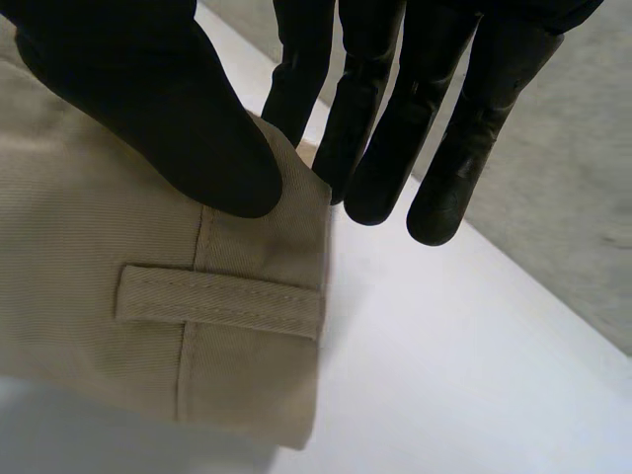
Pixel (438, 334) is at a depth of 30.9 centimetres.
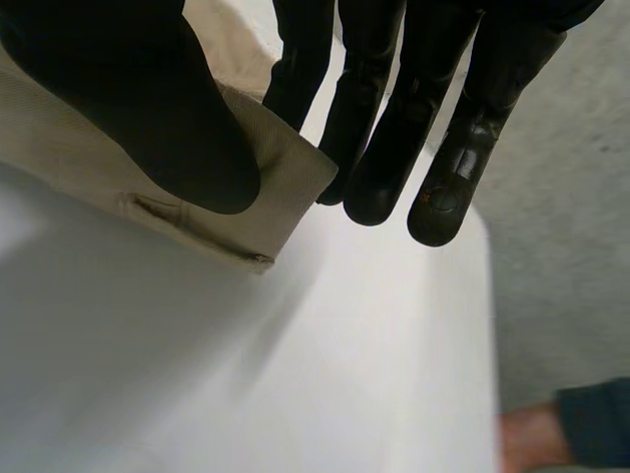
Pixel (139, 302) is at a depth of 18.2 centimetres.
